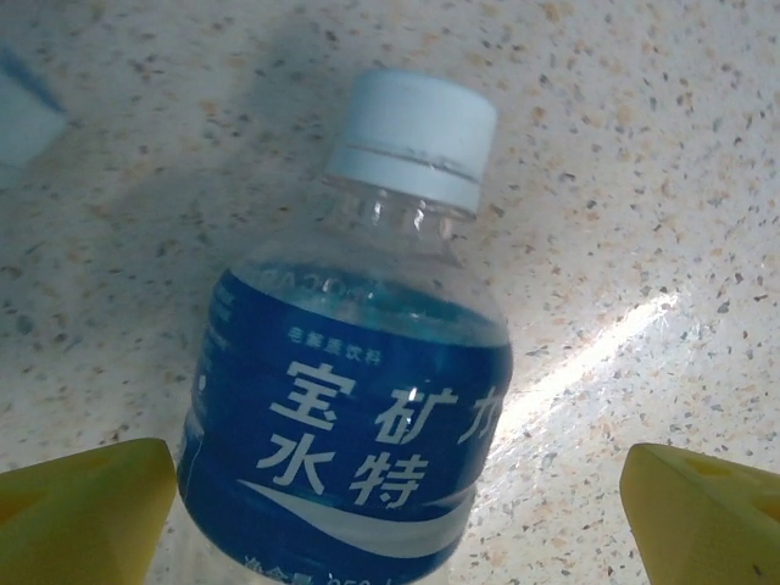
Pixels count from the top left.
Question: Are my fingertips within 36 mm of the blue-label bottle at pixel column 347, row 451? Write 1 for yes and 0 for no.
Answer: 1

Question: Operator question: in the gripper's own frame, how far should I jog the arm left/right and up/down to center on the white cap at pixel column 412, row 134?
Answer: 0.2 cm to the right, then 6.0 cm up

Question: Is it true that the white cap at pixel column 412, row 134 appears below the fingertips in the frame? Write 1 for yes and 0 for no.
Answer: 0

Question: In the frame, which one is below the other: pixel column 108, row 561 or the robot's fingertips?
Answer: pixel column 108, row 561

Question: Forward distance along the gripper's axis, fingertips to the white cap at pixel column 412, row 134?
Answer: approximately 1.8 cm

